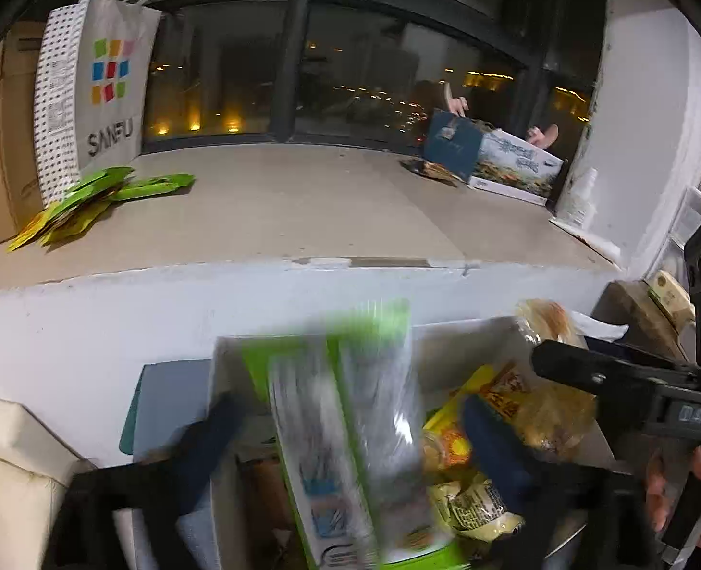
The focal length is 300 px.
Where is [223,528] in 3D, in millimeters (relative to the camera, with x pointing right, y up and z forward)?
(-65, -119, 99)

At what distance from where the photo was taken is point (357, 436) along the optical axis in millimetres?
150

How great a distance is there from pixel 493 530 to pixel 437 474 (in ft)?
0.244

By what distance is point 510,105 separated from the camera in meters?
0.718

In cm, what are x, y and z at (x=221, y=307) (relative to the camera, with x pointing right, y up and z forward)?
(-12.4, -2.0, 26.5)

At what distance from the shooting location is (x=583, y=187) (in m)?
0.546

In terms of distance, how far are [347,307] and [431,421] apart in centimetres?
14.2

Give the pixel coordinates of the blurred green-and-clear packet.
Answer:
[338,450]

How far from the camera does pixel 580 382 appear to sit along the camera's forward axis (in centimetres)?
10.1

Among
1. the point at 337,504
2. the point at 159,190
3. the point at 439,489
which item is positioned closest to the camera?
the point at 337,504

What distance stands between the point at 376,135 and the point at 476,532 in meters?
0.826

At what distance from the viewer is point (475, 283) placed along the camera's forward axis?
34.1 cm

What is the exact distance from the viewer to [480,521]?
13.6 cm

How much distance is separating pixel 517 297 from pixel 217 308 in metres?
0.389

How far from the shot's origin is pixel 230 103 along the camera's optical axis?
1.925 ft

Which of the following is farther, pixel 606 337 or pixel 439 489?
pixel 606 337

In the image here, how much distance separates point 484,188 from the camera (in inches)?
23.96

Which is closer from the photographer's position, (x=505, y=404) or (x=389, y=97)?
(x=505, y=404)
